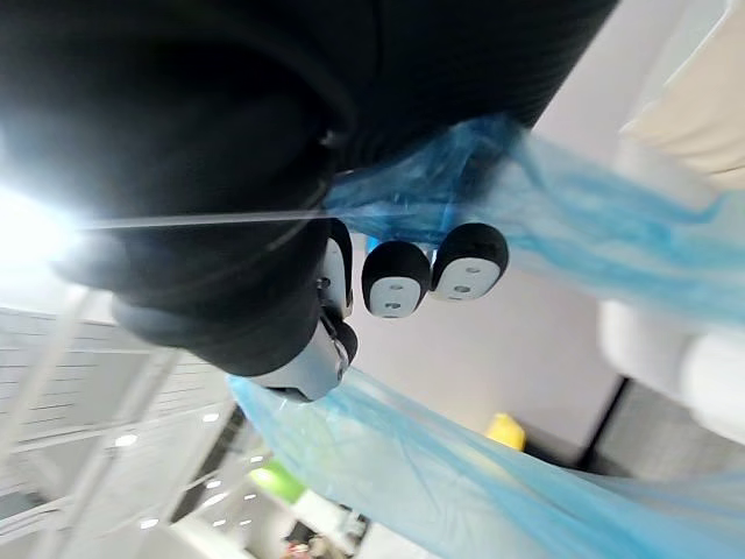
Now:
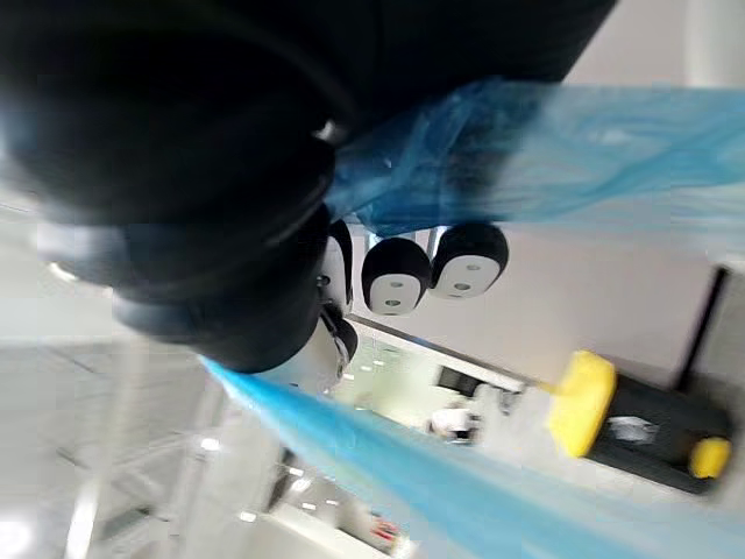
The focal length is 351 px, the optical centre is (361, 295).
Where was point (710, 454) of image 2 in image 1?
hidden
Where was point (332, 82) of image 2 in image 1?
on the gripper
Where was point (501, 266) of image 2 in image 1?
on the gripper
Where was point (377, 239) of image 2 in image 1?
on the gripper
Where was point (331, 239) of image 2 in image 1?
on the gripper
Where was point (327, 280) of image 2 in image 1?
on the gripper
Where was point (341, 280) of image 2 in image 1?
on the gripper
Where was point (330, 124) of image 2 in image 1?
on the gripper
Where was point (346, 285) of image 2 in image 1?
on the gripper
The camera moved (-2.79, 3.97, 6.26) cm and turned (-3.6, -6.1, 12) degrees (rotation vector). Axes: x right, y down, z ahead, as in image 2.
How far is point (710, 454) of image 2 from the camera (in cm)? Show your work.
In image 1: hidden, so can't triangulate
Depth by eye ≈ 99.1 cm
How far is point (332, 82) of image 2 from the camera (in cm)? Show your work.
In image 1: it moves with the camera, so can't triangulate
Depth by eye ≈ 4.9 cm
